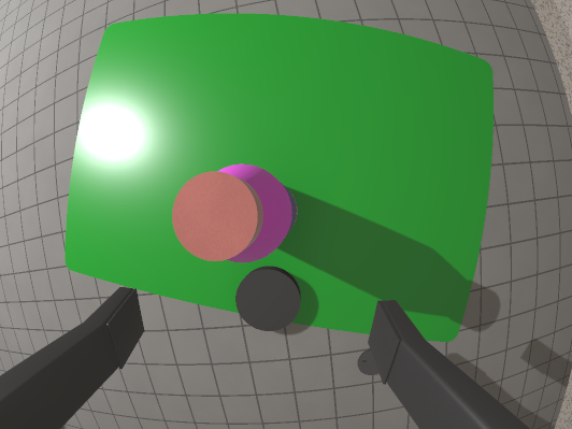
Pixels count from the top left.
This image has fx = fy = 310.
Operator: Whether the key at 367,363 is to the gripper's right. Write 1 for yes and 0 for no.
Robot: 1
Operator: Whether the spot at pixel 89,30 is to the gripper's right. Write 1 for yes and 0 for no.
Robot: 0
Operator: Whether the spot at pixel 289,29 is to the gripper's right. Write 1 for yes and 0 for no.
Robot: 1
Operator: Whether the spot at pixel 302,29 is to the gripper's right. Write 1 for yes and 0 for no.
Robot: 1
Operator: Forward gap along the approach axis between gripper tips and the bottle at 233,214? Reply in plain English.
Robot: The bottle at 233,214 lies ahead of the gripper tips, along the gripper axis, by 1.1 centimeters.
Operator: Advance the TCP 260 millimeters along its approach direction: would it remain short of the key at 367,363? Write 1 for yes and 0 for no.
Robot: 0
